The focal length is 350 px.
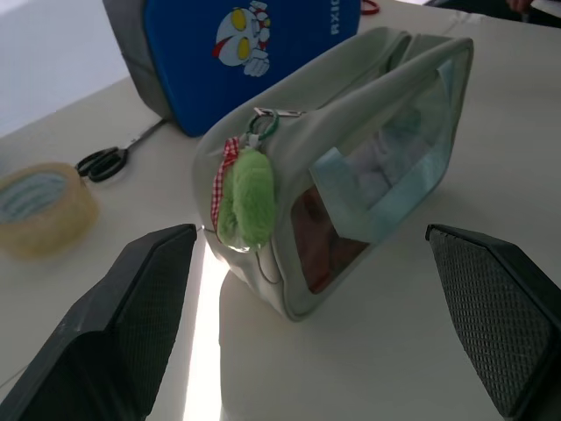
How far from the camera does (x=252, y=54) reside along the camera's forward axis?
451mm

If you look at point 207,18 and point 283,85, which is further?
point 207,18

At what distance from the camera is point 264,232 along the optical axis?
182 millimetres

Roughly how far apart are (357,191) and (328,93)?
82 millimetres

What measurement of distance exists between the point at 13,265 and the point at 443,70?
1.424 ft

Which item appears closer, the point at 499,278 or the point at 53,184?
the point at 499,278

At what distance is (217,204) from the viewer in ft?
0.658

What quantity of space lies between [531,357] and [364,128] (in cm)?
17.7

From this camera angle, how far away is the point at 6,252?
361 mm

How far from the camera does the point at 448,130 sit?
11.85 inches

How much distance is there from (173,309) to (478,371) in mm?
71

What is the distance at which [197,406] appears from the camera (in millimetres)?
243

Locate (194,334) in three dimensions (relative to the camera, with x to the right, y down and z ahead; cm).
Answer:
(-7.0, 10.0, 27.9)

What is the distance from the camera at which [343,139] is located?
0.688ft

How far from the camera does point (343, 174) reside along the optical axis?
0.705 feet

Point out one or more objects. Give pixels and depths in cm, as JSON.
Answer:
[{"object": "red checked bow", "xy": [230, 152], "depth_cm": 19.7}]

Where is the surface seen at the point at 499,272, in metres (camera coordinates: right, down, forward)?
(0.045, 0.013, 0.071)
